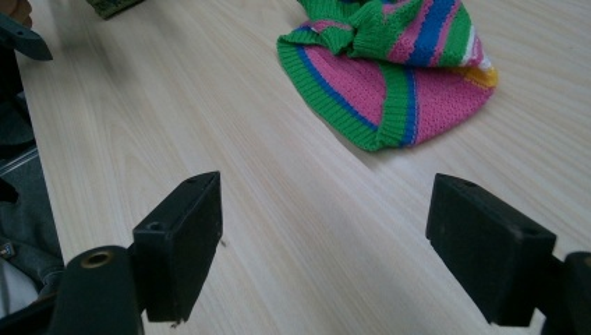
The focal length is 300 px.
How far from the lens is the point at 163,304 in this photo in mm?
67

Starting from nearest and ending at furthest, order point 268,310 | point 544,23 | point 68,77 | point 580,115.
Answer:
point 268,310
point 580,115
point 544,23
point 68,77

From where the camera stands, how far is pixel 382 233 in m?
0.183

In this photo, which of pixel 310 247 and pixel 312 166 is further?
pixel 312 166

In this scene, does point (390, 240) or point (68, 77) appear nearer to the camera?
point (390, 240)

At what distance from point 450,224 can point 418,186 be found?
0.368ft

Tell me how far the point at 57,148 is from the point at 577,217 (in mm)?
386

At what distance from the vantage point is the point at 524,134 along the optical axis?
195mm

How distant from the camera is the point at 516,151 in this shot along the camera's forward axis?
0.192 metres

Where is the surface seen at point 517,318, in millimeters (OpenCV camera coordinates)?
(50, 34, 68)

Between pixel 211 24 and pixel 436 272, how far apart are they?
30.5 centimetres

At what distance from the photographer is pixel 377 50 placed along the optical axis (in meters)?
0.220

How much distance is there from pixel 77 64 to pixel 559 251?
44.0 cm

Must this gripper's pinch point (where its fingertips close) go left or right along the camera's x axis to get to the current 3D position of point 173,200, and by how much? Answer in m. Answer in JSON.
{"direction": "left", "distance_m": 0.040}

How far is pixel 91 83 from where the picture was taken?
0.306 meters

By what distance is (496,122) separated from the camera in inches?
8.01

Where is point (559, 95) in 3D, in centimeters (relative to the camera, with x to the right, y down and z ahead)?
(18.0, -4.9, 20.4)

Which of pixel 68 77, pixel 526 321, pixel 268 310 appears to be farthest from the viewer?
pixel 68 77

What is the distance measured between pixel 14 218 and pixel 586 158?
0.544 metres

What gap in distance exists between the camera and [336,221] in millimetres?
192

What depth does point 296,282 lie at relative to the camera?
17.9 cm

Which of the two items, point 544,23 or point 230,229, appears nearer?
point 230,229

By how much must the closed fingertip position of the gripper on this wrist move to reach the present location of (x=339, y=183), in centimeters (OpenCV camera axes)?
(2.1, 0.4, 9.1)

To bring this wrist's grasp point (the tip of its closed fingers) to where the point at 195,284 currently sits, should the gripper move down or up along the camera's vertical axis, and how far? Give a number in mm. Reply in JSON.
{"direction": "down", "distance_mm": 23}

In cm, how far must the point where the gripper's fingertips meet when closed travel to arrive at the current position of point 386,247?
9.0

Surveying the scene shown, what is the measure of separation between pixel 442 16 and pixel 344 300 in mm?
205

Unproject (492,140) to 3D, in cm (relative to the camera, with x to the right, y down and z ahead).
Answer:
(13.0, -1.8, 19.8)
